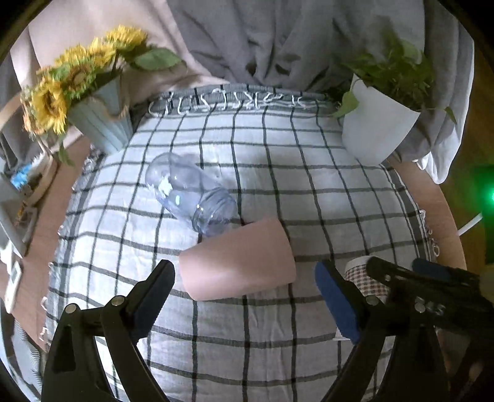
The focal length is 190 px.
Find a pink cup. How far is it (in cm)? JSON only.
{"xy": [251, 258], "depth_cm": 16.5}
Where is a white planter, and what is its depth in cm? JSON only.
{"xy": [376, 127], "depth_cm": 24.0}
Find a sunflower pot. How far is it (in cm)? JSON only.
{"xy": [100, 116], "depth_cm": 25.1}
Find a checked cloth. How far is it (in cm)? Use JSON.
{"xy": [273, 147], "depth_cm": 33.0}
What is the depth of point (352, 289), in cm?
7.5
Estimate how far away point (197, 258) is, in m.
0.173
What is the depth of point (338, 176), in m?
0.296
